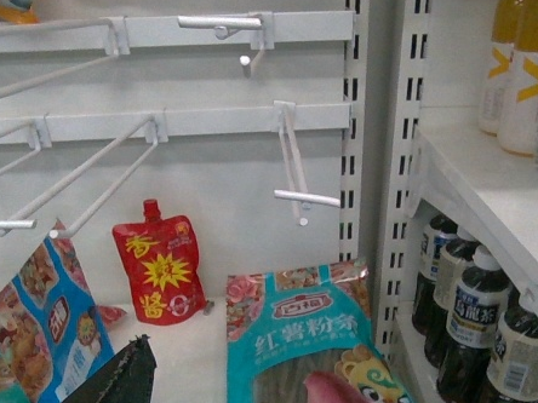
What is the lateral distance, with direction, from the gripper tips to the dark red-labelled cola bottles at (508, 376)? Roughly is fine.
Answer: My estimate is 189 millimeters to the right.
Looking at the wrist camera feed, what's the up/down separation between the dark red-labelled cola bottles at (508, 376) and the gripper's pointing line? Roughly is fine.
Answer: Jog 273 millimeters down.
Teleop check — nudging the hand 100 millimeters forward, would it still be short of the teal snack bag at (326, 402)? (yes/no)
Answer: yes
